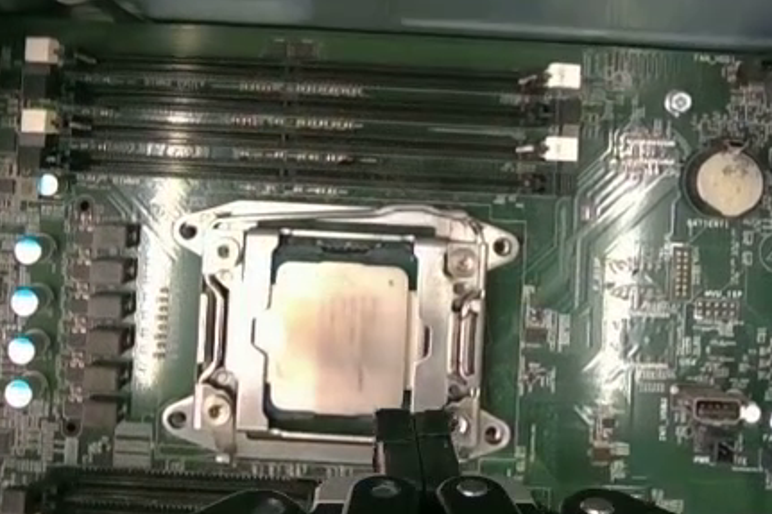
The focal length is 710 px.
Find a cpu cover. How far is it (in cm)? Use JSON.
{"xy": [215, 301], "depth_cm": 20.8}
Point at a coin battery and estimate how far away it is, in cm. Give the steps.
Position in the image: (729, 181)
Endpoints: (704, 149), (744, 215)
Span in pixels = sqrt((744 - 704)^2 + (215 - 149)^2) = 77 px
True span ≈ 2.2 cm
Distance from the camera = focal length * true span / span in pixels = 710 * 2.2 / 77 = 20.3 cm
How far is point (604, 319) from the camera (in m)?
0.214
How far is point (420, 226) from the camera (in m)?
0.211
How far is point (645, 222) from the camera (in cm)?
21.5
